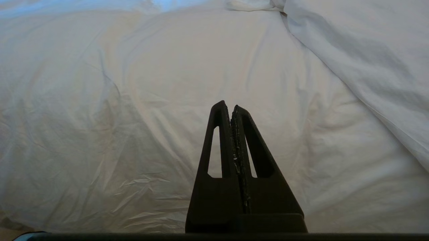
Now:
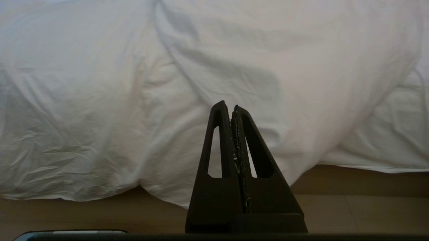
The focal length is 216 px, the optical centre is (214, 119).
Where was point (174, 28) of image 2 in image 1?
[355, 56]
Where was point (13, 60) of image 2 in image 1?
[138, 90]
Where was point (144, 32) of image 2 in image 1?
[300, 57]
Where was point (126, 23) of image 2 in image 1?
[266, 44]
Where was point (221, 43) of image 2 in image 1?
out of view
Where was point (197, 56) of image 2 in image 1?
[409, 97]
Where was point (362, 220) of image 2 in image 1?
out of view
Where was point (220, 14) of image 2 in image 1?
out of view
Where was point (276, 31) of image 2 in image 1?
out of view
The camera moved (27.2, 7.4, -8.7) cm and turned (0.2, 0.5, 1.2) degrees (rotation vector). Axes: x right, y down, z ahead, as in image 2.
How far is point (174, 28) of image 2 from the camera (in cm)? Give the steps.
Match in image 1: (355, 56)
Lens distortion: small
Without the rotation = (355, 56) rotated by (-0.2, -0.5, -1.2) degrees = (351, 54)
Parallax in x = 351 − 174 = 177 px
Pixels from centre = 351 − 214 = 137 px
Depth = (focal length × move right − pixels from centre × move ahead) ÷ parallax = (216 × 27.2 − 137 × (-8.7)) ÷ 177 = (5875.2 − (-1191.9)) ÷ 177 = 7067.1 ÷ 177 = 39.9 cm
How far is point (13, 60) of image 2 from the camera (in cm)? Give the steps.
Match in image 1: (138, 90)
Lens distortion: small
Without the rotation = (138, 90) rotated by (-0.2, -0.5, -1.2) degrees = (135, 92)
Parallax in x = 135 − 13 = 122 px
Pixels from centre = 135 − 214 = -79 px
Depth = (focal length × move right − pixels from centre × move ahead) ÷ parallax = (216 × 27.2 − (-79) × (-8.7)) ÷ 122 = (5875.2 − 687.3) ÷ 122 = 5187.9 ÷ 122 = 42.5 cm
